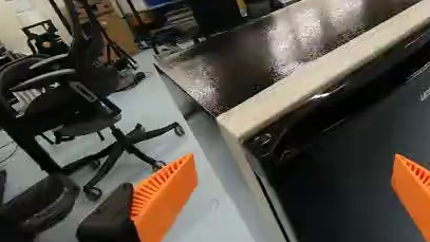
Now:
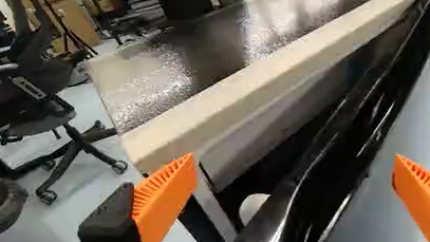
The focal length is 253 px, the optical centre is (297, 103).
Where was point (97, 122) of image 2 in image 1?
[138, 124]
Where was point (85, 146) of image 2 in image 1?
[128, 147]
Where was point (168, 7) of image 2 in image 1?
[201, 19]
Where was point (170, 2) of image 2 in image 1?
[203, 14]
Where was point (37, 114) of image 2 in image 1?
[89, 115]
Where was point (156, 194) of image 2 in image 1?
on the gripper
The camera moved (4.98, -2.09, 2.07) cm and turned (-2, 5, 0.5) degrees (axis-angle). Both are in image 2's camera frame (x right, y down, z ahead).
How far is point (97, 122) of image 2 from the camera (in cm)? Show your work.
In image 1: (138, 124)
Lens distortion: small
With the camera's turn undone = (138, 124) rotated by (2, -5, -0.5) degrees = (106, 118)
Shift in x = 106 − 97 = 9 px, too small to triangulate
Estimated depth ≈ 172.6 cm
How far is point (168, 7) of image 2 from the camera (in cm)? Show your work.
In image 1: (201, 19)
Lens distortion: small
With the camera's turn undone = (201, 19) rotated by (2, -5, -0.5) degrees = (173, 7)
Shift in x = 173 − 168 = 5 px, too small to triangulate
Estimated depth ≈ 350.5 cm
